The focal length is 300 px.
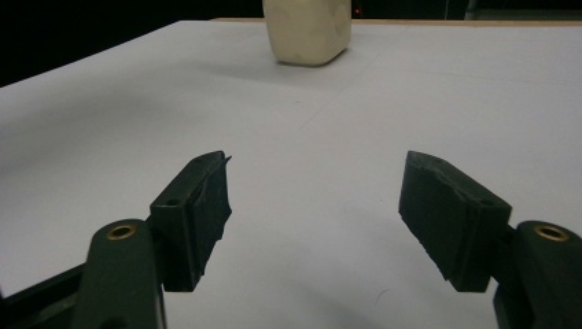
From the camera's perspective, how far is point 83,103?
35.9 centimetres

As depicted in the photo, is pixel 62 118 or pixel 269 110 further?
pixel 62 118

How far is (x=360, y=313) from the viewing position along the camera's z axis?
126mm

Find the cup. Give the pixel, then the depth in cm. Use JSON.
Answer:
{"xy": [309, 30], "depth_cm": 31.1}

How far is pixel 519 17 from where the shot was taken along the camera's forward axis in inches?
49.39

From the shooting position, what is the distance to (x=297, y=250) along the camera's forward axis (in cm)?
15.5

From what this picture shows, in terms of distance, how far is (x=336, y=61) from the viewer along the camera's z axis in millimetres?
348

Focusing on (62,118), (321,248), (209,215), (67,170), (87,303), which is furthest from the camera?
(62,118)

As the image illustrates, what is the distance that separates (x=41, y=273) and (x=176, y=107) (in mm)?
190

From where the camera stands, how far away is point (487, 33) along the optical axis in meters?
0.348

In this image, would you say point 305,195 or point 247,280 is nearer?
point 247,280

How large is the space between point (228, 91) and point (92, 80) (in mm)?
242

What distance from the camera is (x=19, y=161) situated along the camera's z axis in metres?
0.271

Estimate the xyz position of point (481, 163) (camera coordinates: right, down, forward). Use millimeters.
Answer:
(118, 0, 183)

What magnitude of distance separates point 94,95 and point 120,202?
244 mm

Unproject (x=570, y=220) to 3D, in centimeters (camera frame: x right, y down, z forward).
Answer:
(13.7, 2.7, 14.6)

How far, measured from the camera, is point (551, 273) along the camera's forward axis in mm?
53

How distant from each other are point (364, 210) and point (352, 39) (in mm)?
307
